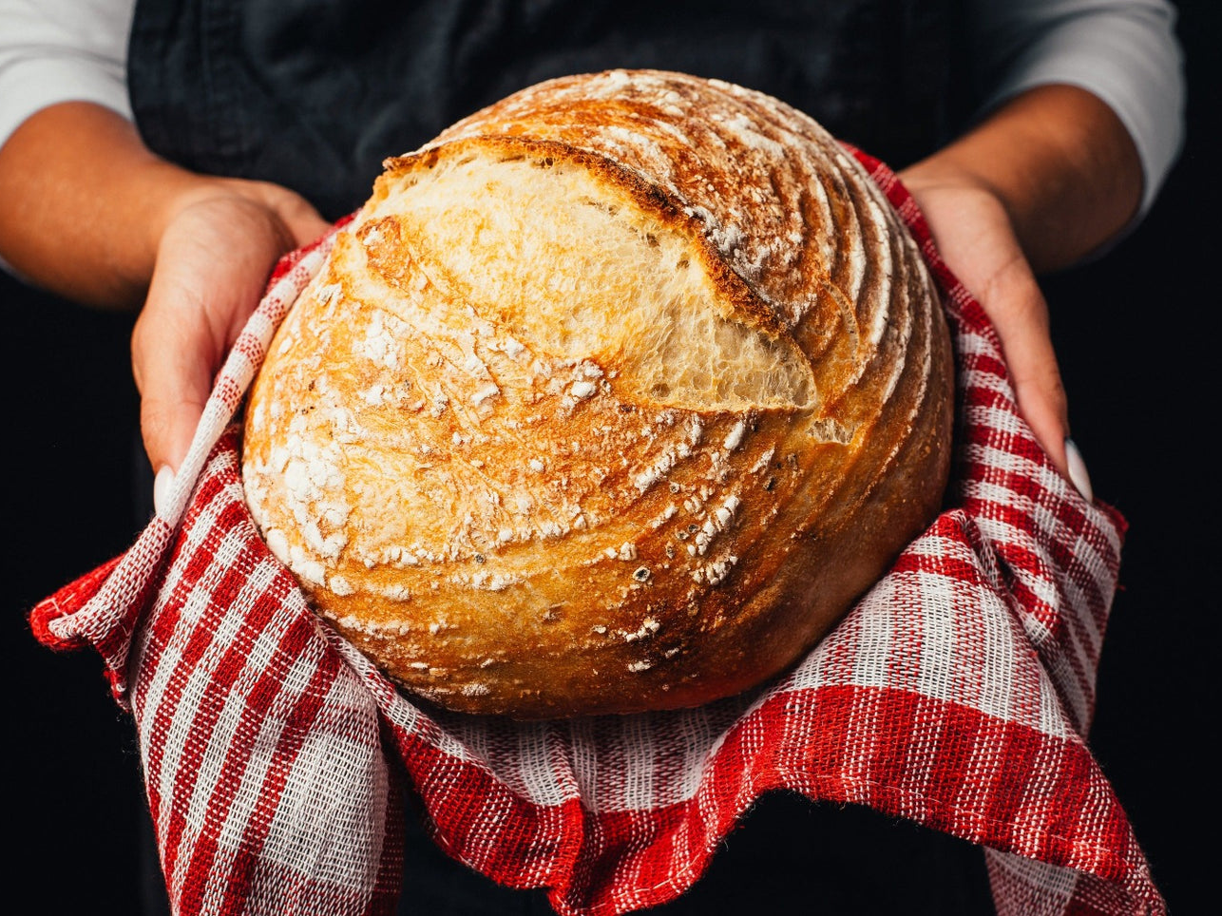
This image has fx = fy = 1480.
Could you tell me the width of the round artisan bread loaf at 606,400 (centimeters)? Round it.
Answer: About 25 centimeters
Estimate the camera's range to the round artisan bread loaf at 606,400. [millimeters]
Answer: About 512 millimeters
